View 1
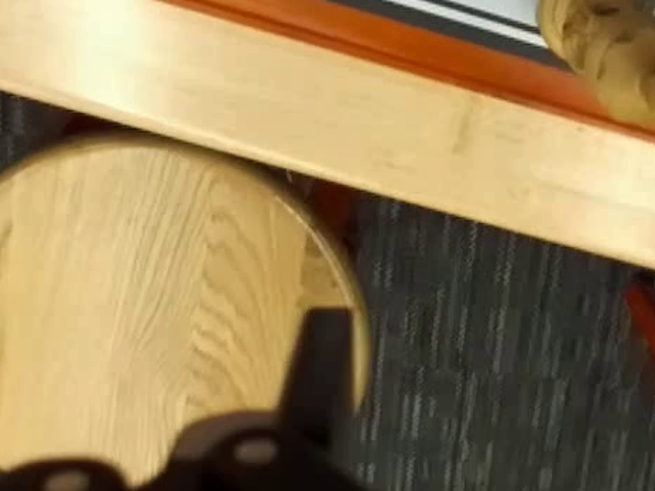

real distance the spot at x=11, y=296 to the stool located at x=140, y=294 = 95 mm
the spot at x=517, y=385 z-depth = 1418 mm
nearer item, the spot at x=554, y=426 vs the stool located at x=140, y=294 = the stool located at x=140, y=294
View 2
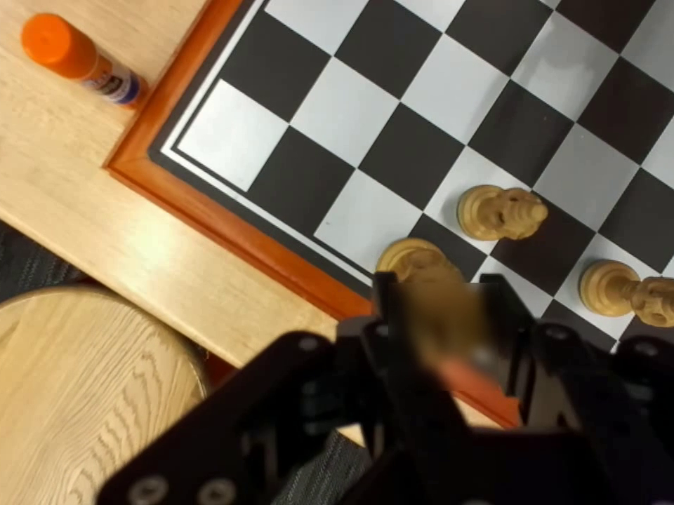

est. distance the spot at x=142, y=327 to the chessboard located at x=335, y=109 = 434 mm
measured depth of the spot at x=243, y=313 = 277 mm
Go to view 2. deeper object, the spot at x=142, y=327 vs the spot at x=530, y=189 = the spot at x=142, y=327
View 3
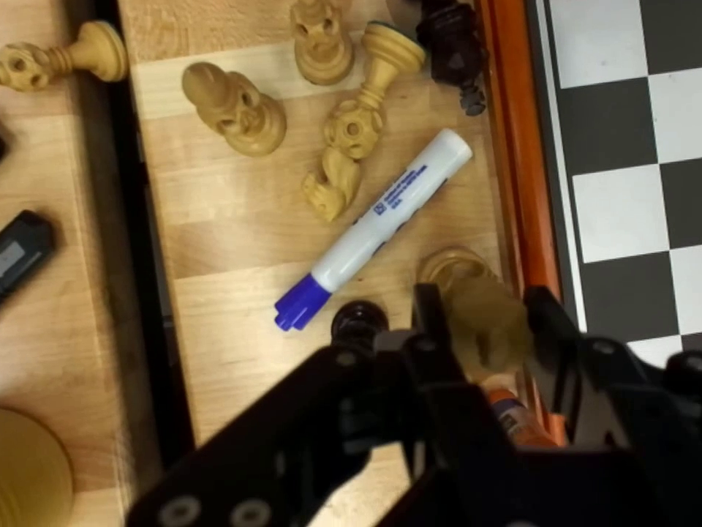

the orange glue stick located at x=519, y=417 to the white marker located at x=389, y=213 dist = 108 mm
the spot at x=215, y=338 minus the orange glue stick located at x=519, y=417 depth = 36 mm
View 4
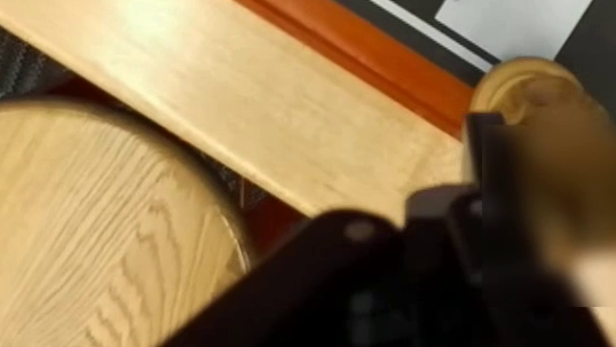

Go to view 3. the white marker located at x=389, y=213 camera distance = 240 mm
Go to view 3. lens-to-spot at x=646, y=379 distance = 109 mm
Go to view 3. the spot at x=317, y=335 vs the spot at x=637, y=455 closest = the spot at x=637, y=455
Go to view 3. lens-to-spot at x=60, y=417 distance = 277 mm
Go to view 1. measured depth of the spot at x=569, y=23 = 317 mm
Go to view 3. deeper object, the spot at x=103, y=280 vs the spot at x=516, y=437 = the spot at x=103, y=280
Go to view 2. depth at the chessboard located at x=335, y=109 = 253 mm
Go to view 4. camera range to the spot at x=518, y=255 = 112 mm
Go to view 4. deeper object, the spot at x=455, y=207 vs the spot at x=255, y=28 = the spot at x=255, y=28
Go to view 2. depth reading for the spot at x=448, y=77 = 252 mm
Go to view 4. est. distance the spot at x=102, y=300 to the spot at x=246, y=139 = 398 mm
